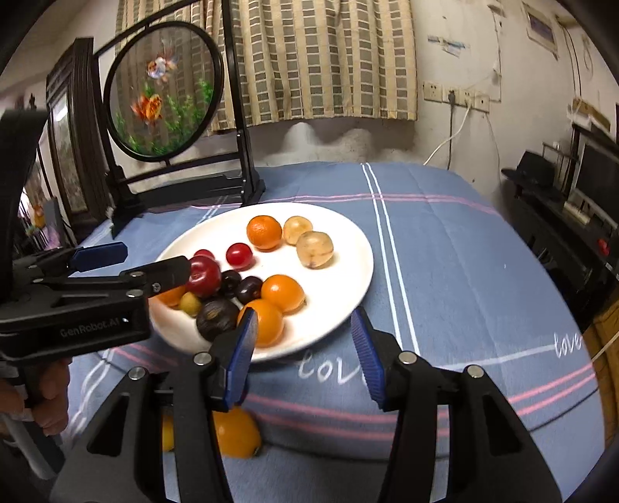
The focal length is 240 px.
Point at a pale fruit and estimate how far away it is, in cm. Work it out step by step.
Position in the image: (315, 250)
Edge pixels: (309, 231), (320, 268)
Span in the image = √((320 − 309)² + (268 − 231)²) = 39 px
Actual span ≈ 4.3 cm
Distance = focal length × actual span / span in the image = 240 × 4.3 / 39 = 26.5 cm
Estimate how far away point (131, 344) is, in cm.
19.3
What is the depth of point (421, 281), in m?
0.225
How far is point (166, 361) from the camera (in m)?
0.180
